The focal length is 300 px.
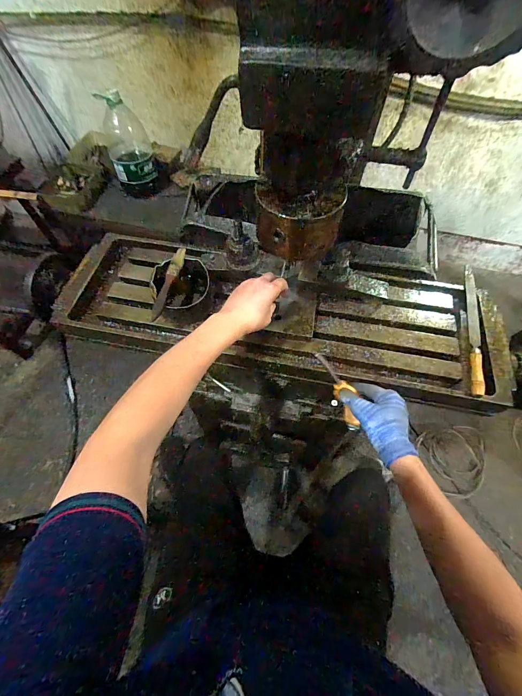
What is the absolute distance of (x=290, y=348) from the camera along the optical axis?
53.3cm

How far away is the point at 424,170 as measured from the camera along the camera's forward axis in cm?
142.2

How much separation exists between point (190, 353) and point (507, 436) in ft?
4.714

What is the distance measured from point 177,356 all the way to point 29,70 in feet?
6.848

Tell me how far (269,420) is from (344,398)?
22.8 cm

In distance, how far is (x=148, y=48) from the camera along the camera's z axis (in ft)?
4.317

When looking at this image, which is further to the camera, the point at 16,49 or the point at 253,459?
the point at 16,49

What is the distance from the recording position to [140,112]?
59.45 inches

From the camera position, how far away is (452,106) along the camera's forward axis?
1187mm

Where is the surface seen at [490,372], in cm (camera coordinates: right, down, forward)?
(38.7, 4.2, 51.1)

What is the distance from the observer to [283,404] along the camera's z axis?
66.0cm

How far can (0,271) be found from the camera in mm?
1187

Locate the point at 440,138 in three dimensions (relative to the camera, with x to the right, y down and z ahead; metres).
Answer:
(0.759, -0.888, 1.283)

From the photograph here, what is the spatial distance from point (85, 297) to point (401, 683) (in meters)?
0.852

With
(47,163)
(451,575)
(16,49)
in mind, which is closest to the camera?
(451,575)

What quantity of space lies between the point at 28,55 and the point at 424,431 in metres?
2.539

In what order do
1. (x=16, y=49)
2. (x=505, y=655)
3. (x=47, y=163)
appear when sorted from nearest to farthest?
(x=505, y=655), (x=16, y=49), (x=47, y=163)

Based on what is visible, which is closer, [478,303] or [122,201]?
[478,303]

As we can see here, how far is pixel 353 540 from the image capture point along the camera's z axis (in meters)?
0.597

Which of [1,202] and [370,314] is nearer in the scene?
[370,314]

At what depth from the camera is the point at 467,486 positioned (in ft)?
3.961

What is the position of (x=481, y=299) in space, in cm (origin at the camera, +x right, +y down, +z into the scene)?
(42.6, -9.3, 58.6)

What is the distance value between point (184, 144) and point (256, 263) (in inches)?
56.91
